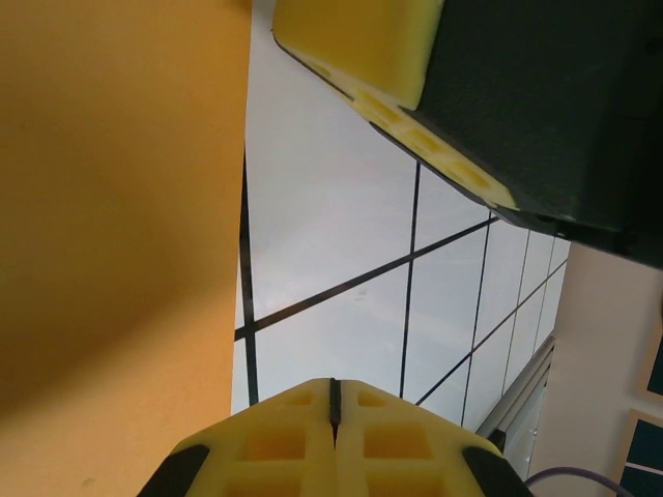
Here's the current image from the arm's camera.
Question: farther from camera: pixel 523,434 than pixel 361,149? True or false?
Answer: True

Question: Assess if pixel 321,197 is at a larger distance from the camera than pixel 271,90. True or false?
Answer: True

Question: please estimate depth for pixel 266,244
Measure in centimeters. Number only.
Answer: 13.1

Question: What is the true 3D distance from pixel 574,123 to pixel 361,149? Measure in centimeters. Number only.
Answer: 9.6

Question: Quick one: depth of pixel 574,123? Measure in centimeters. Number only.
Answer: 6.7

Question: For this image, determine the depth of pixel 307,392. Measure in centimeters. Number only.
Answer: 8.3

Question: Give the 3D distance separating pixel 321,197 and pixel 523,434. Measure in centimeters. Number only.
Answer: 53.2

